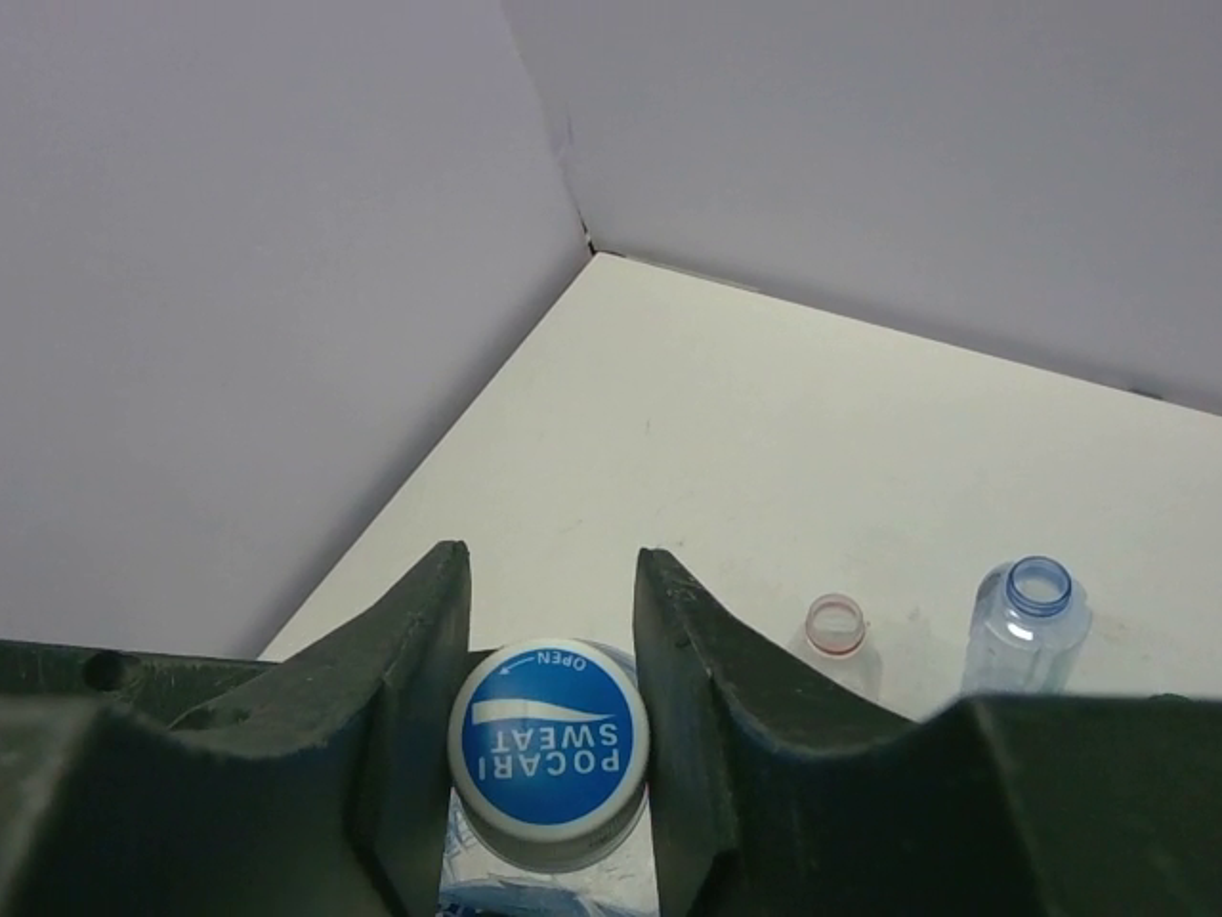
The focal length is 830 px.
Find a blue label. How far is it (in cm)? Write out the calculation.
Position in the image: (547, 736)
Opposite edges: (547, 650), (547, 824)
Apparent size = 824 − 650 = 174 px
True size ≈ 2.4 cm
Distance = focal length × true size ÷ apparent size = 830 × 2.4 ÷ 174 = 11.4 cm
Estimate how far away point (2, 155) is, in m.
0.490
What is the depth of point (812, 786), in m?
0.046
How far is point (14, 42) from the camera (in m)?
0.477
